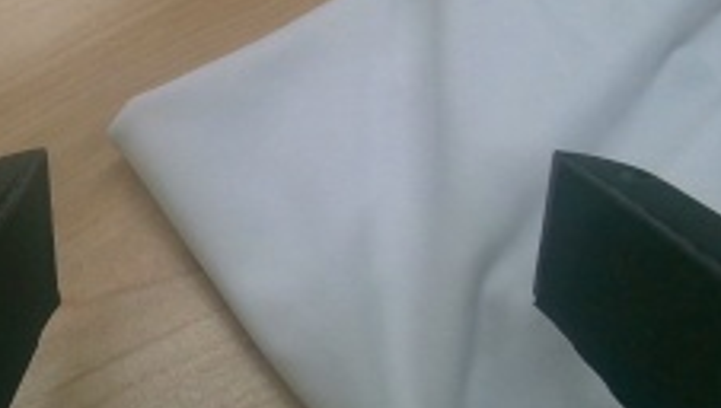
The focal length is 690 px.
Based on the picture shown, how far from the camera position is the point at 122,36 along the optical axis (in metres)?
0.149

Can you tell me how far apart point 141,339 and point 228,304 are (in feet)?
0.054

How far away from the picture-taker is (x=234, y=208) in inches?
4.33

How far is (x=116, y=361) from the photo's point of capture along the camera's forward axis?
0.116 m

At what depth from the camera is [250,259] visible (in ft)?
0.358

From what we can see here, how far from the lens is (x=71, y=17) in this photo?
15.0 cm

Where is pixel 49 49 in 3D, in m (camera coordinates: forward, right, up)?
(0.144, -0.070, 0.035)

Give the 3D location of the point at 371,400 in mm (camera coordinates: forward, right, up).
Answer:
(110, 1, -30)

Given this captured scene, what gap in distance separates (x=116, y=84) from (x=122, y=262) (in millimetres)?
42

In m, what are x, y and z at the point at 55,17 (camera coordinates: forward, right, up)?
(0.149, -0.070, 0.043)

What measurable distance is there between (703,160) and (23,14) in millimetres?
151

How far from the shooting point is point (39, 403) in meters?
0.110

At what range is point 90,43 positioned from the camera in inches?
5.78

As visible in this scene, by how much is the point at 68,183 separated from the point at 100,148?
0.010 metres

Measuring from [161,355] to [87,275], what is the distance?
20 millimetres

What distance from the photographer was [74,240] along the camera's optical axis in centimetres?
12.5

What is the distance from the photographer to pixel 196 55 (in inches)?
5.90
